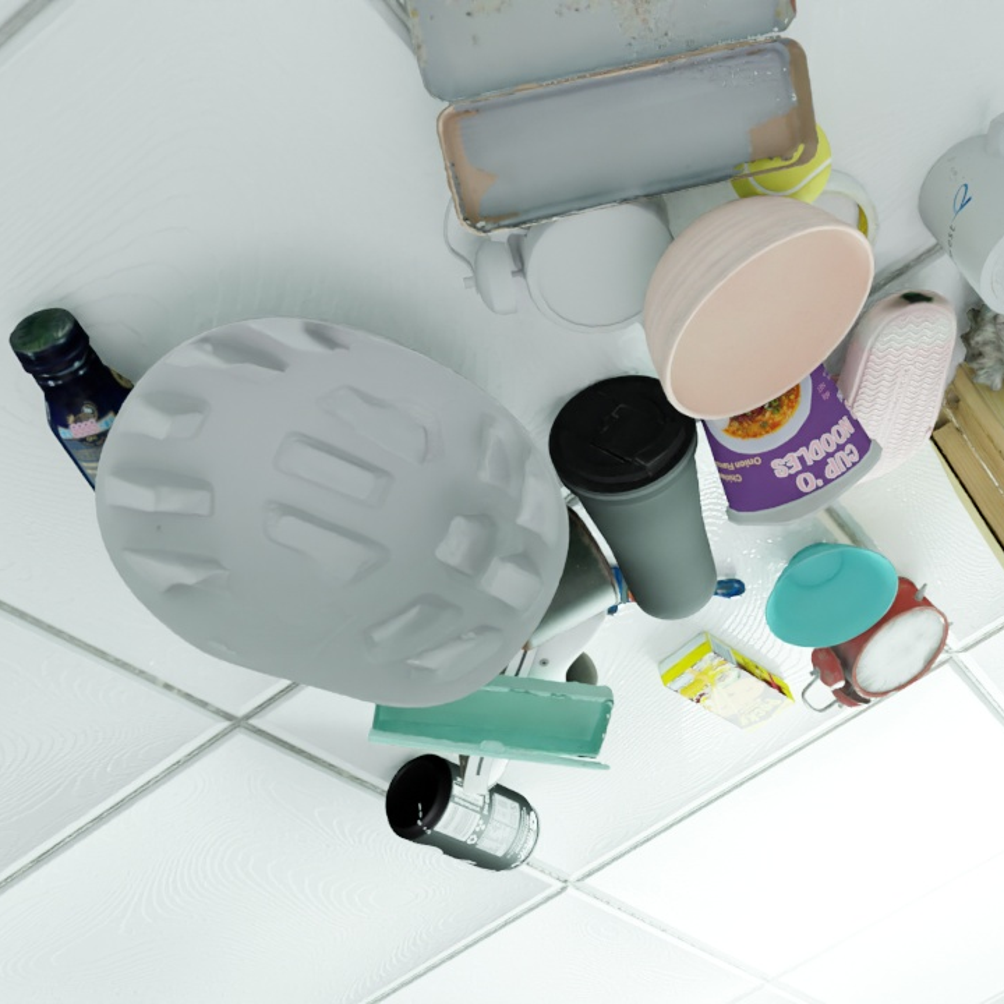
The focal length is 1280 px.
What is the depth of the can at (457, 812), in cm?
120.7
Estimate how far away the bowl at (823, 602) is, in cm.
113.4
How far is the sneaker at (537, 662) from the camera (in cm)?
108.4
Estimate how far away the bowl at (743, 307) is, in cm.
78.7
